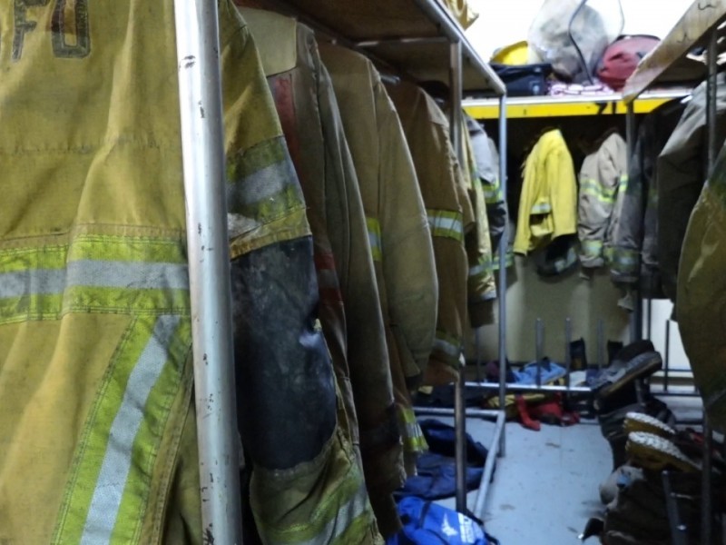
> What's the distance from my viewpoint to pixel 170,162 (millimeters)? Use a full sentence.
From where the picture was taken, pixel 170,162 is about 1662 mm away.
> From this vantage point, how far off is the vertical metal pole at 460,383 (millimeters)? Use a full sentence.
In camera coordinates, the vertical metal pole at 460,383 has a depth of 2879 mm.
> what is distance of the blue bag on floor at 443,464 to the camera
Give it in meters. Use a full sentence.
From the viewpoint of this photo, the blue bag on floor at 443,464 is 3.533 m away.
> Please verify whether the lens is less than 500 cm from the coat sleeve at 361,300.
Yep.
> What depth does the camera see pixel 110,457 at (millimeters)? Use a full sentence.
Along the camera's viewing axis, pixel 110,457 is 1624 mm out.
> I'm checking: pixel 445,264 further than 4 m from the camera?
Nope.
